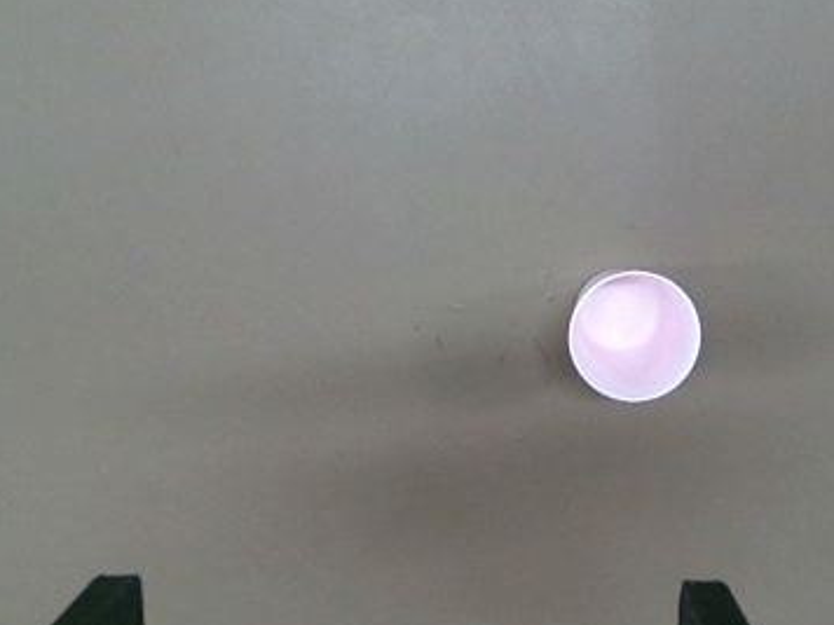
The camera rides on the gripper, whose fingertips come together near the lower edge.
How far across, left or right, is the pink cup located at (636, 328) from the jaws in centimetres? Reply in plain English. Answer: 11.6 cm right to line up with the pink cup located at (636, 328).
